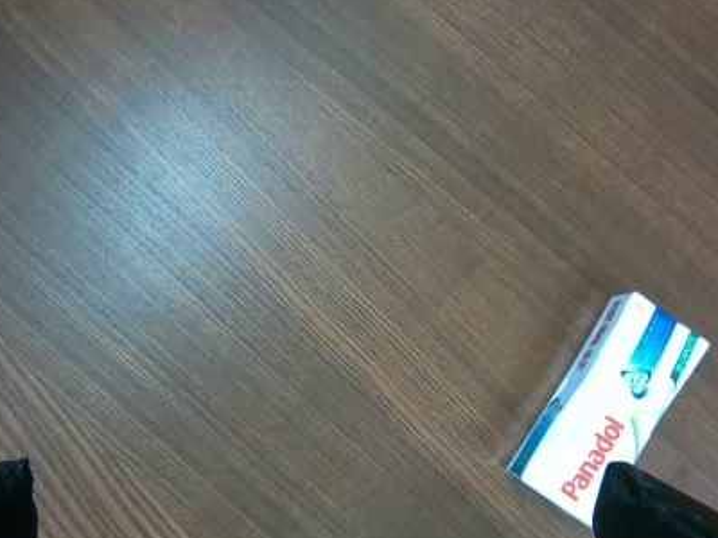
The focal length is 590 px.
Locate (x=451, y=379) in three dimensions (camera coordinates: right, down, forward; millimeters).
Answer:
(51, 62, 330)

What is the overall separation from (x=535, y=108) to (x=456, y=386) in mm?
177

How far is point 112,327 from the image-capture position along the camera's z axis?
0.307 m

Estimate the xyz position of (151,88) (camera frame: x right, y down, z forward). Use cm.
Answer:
(-12.1, -10.5, 33.4)

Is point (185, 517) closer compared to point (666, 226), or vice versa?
point (185, 517)

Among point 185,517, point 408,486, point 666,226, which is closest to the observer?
point 185,517

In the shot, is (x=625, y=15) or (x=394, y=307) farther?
(x=625, y=15)

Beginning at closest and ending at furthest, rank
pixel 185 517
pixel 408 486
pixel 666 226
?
pixel 185 517 → pixel 408 486 → pixel 666 226

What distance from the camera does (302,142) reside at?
34.1cm

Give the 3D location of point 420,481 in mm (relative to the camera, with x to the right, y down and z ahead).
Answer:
(33, 116, 318)

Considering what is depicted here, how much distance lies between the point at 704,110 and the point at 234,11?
300 millimetres

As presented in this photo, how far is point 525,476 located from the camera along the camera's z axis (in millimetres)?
304

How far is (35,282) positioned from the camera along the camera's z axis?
12.01 inches

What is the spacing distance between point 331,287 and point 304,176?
67mm

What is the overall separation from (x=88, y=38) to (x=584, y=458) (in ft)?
1.185

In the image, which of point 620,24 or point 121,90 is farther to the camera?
point 620,24

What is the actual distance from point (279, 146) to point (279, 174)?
0.017 meters

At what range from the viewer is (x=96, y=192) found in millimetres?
318

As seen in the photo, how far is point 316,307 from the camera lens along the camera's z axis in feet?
1.069

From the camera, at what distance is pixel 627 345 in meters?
0.320

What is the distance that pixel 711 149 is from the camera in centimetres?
38.1

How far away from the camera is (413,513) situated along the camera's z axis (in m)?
0.314

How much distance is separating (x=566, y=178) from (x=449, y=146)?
0.074 meters
